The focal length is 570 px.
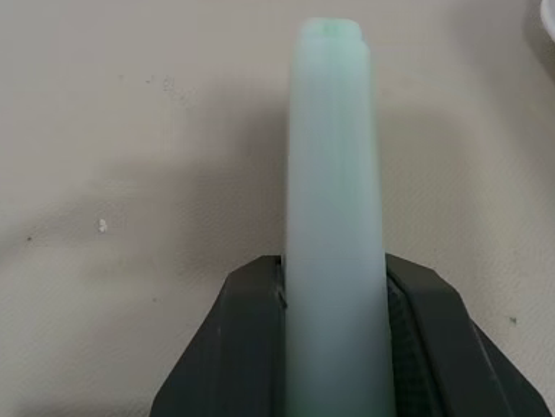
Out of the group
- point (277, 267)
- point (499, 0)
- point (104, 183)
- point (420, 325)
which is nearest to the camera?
point (420, 325)

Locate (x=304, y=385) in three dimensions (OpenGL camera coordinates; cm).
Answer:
(0.4, -2.4, -7.6)

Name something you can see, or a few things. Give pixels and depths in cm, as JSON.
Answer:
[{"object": "highlighter", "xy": [333, 240], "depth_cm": 8.7}]

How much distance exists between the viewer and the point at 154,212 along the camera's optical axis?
0.117 meters

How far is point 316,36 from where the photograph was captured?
11.0 centimetres

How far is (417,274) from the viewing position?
85 millimetres

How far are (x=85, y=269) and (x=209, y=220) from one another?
0.026m

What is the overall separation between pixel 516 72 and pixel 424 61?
0.023 meters

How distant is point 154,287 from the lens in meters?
0.109

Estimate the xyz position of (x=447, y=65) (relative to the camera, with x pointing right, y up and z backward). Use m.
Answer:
(0.041, 0.035, -0.139)

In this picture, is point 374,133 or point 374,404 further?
point 374,133

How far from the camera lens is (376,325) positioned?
0.259 feet

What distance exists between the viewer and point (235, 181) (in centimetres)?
12.1

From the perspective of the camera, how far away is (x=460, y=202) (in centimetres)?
11.8

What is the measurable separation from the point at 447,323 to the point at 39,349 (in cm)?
7.3

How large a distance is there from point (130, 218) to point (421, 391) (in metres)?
0.073

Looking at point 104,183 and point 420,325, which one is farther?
point 104,183

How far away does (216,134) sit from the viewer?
128 millimetres
